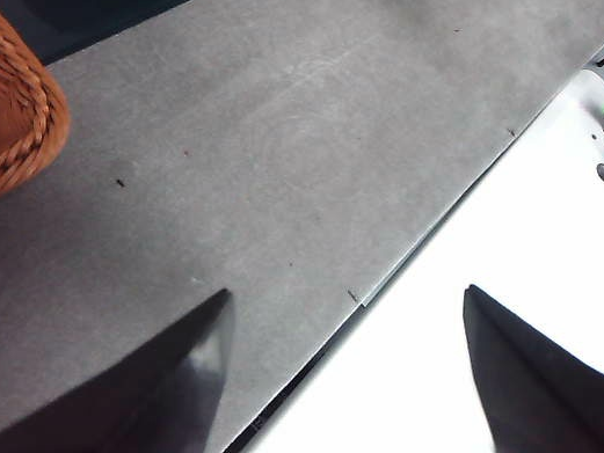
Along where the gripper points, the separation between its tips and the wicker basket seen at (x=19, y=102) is 144 mm.
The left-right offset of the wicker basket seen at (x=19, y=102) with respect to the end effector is 160 mm left.
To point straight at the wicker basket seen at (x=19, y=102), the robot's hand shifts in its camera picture up.
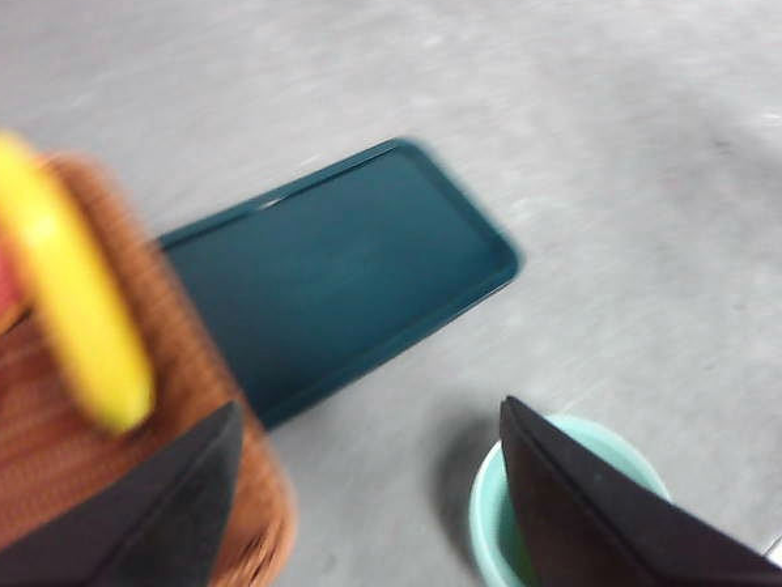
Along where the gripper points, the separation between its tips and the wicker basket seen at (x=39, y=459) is 174 mm.
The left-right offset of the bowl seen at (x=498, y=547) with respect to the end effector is 75 mm right.
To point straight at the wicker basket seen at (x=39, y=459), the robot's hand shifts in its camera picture down.
